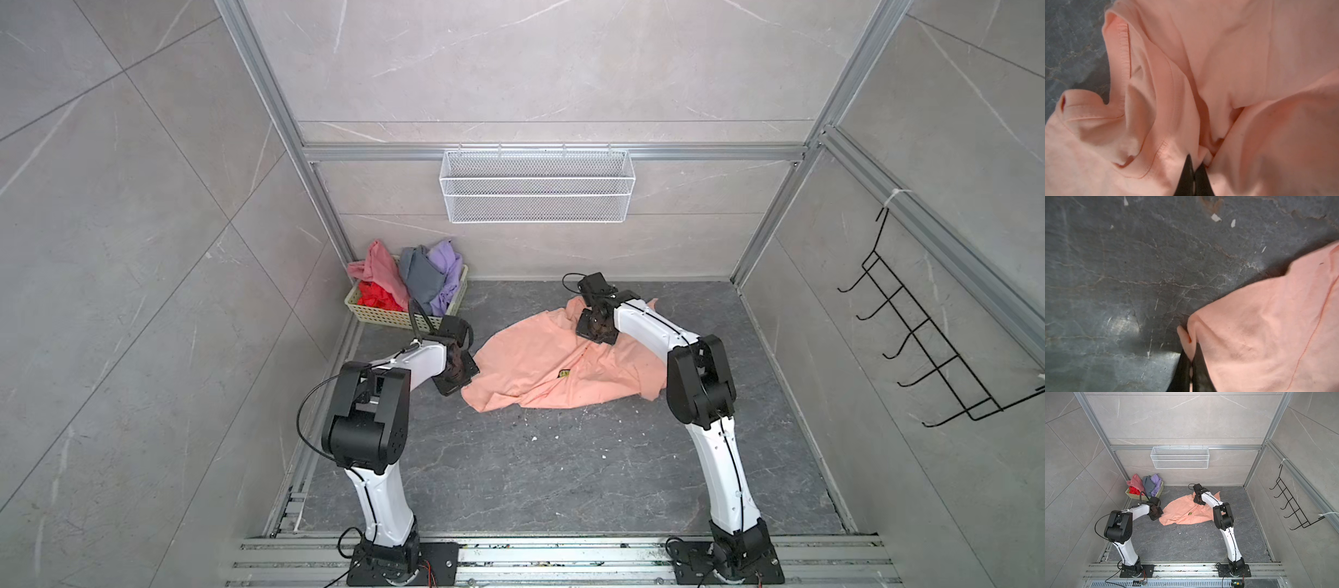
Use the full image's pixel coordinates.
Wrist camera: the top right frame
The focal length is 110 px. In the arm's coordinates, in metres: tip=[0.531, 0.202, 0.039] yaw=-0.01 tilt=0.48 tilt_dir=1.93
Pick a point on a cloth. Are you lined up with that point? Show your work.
Cloth: at (1233, 54)
Spot straight below the gripper: (1195, 151)
Offset right in the picture ≈ 0.033 m
Offset up in the picture ≈ 0.083 m
Picture right, in the arm's axes = (cos(yaw), sin(yaw)) = (cos(-0.01), sin(-0.01)) = (1.000, -0.010)
Picture up, in the arm's axes = (-sin(yaw), cos(yaw)) = (0.010, 1.000)
Move = offset right × picture right + offset up × picture up = 0.033 × (1.000, -0.010) + 0.083 × (0.010, 1.000) = (0.034, 0.083) m
New position = tip + move = (0.531, 0.202) + (0.034, 0.083) = (0.565, 0.285) m
Distance to move = √(0.034² + 0.083²) = 0.090 m
Lined up (within 0.02 m)? 0.090 ≥ 0.02, so no
